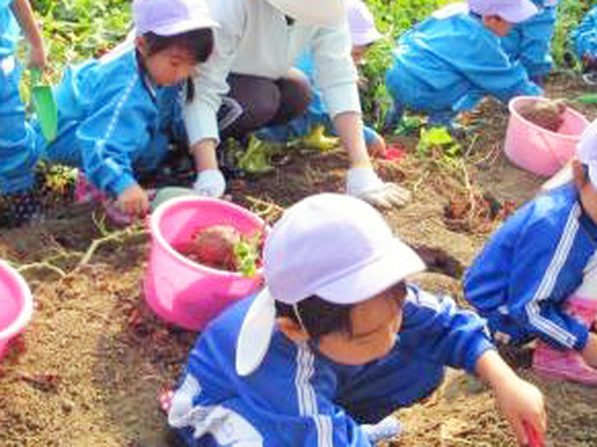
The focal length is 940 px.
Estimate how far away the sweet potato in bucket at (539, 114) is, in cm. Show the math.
Edges: (518, 107), (563, 119)
Actual size ≈ 21.2 cm
Size in the image = sqrt((563 - 518)^2 + (119 - 107)^2) = 47 px
Depth = focal length * actual size / size in the image = 940 * 21.2 / 47 = 424.0 cm
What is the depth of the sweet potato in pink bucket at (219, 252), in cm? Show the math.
Edges: (178, 245), (259, 257)
Actual size ≈ 22.2 cm
Size in the image = sqrt((259 - 178)^2 + (257 - 245)^2) = 82 px
Depth = focal length * actual size / size in the image = 940 * 22.2 / 82 = 254.5 cm
